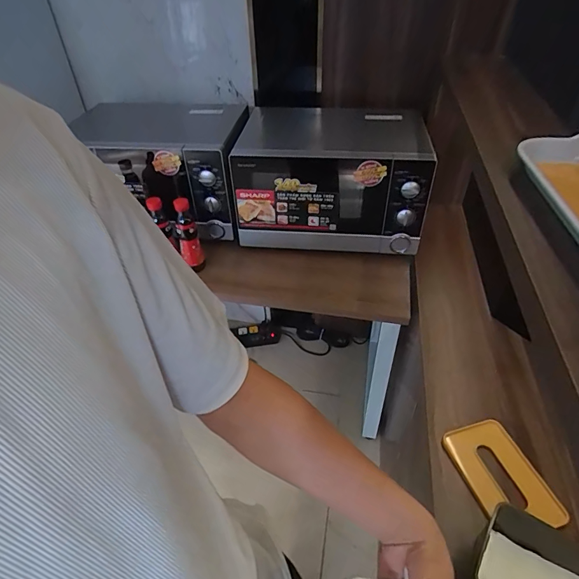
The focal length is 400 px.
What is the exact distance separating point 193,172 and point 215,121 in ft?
0.870

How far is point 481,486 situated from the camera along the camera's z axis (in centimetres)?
67.7

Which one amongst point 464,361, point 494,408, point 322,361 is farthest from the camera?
point 322,361

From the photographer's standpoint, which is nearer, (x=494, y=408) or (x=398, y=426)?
(x=494, y=408)

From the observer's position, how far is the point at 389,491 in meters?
0.407

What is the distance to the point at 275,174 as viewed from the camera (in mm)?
984

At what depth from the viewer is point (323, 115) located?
1238 mm

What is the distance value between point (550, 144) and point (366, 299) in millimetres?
517

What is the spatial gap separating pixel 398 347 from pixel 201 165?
75.5 cm

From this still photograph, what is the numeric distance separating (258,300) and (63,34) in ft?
3.375

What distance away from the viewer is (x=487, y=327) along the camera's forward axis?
0.914 m

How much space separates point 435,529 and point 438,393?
532 millimetres

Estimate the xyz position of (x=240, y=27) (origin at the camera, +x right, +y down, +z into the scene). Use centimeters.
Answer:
(-14.0, -74.3, 113.6)

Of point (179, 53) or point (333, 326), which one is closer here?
point (179, 53)

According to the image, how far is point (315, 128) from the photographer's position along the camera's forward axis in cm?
125.8

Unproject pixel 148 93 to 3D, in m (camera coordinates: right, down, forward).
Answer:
(-0.467, -0.649, 1.327)

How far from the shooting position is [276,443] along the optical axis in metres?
0.397

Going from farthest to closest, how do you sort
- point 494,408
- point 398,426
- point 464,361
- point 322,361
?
1. point 322,361
2. point 398,426
3. point 464,361
4. point 494,408

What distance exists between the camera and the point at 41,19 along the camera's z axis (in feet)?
3.915

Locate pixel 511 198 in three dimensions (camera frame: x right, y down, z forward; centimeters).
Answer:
(27.3, -11.2, 49.2)

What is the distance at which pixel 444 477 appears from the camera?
0.703m

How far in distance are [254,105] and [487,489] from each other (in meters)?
1.189

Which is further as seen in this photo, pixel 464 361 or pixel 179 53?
pixel 179 53
